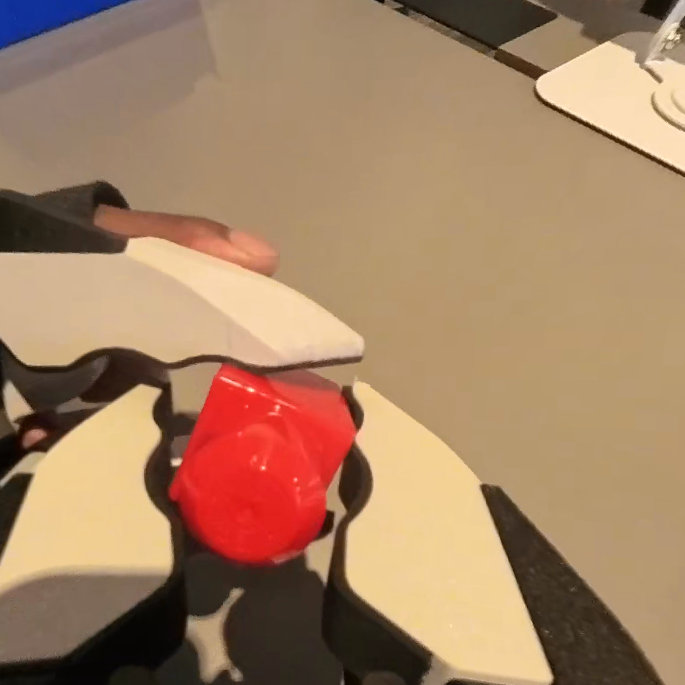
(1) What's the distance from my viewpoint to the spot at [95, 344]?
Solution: Roughly 10.6 cm from the viewpoint.
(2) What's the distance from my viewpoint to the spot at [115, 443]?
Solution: Roughly 8.9 cm from the viewpoint.
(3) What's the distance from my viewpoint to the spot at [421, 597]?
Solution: Roughly 6.7 cm from the viewpoint.
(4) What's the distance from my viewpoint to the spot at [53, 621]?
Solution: Roughly 5.4 cm from the viewpoint.
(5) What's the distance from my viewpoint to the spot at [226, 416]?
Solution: Roughly 9.7 cm from the viewpoint.
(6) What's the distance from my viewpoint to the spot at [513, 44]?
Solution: Roughly 52.5 cm from the viewpoint.
